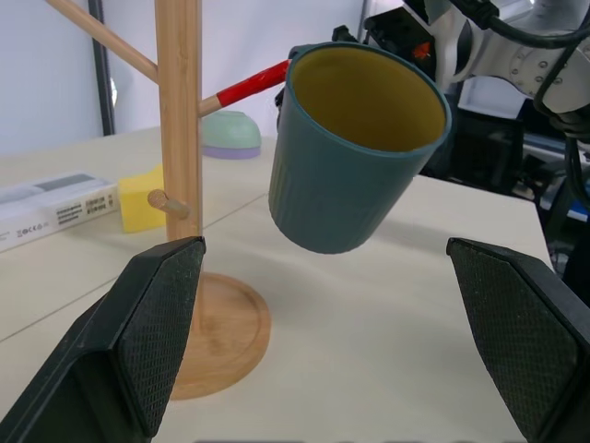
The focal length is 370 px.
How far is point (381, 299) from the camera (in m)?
0.338
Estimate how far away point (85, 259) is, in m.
0.355
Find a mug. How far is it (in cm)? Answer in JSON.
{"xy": [354, 152], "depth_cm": 15.9}
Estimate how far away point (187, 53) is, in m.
0.181
